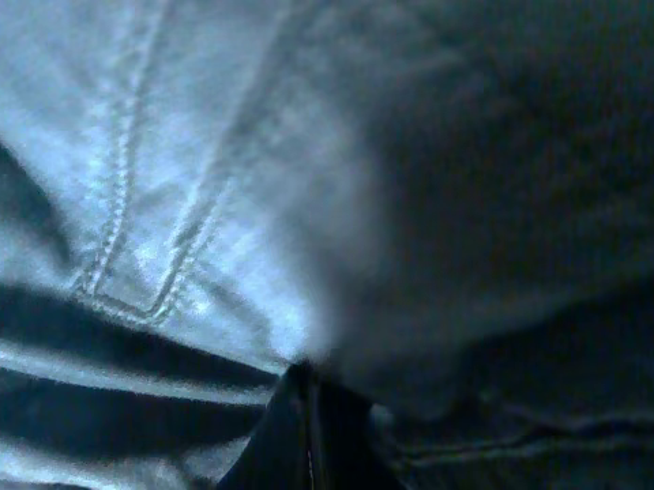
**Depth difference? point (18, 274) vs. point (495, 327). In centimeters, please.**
3.8 cm more distance.

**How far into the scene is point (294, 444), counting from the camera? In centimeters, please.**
It's 6.4 cm away.

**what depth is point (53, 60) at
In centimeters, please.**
Maybe 8.0 cm.

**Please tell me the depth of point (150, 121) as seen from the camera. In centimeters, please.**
Point (150, 121) sits about 8.2 cm away.

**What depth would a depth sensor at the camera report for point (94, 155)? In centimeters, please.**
It's 9.2 cm away.

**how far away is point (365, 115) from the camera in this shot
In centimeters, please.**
Close to 6.9 cm.

